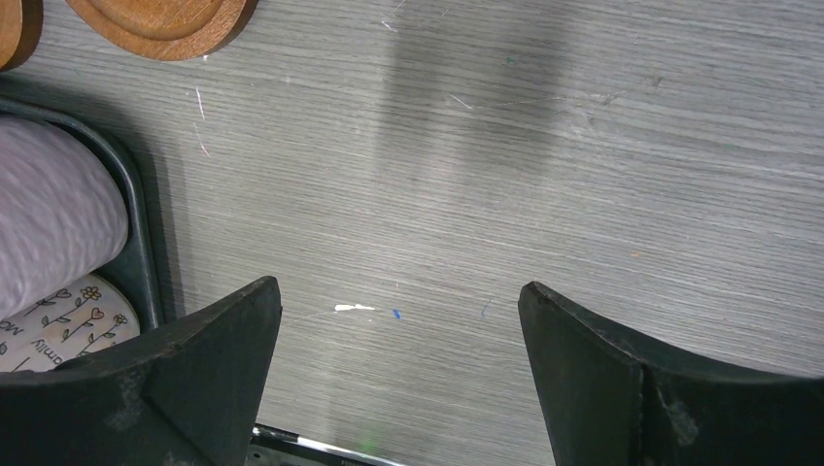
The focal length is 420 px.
I want to know the distance between the gripper fingertips and the coaster located at (81, 320). Answer: 0.242 m
